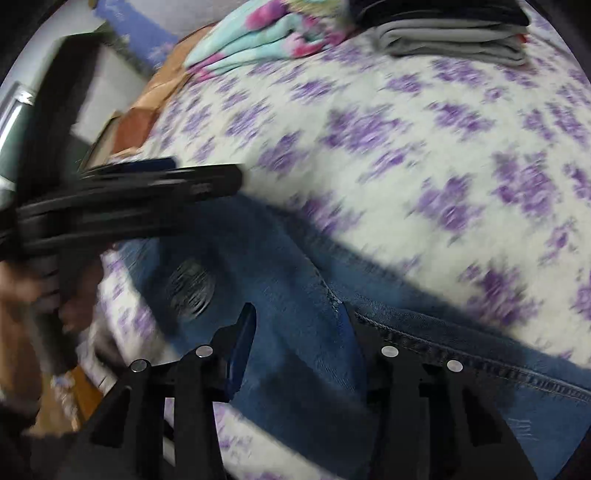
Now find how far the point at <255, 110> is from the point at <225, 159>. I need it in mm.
85 mm
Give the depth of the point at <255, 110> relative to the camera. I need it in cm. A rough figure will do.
27 cm
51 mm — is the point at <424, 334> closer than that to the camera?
no
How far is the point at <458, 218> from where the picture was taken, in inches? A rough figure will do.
5 in
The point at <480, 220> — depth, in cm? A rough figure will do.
13 cm
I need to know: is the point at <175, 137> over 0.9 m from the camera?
no
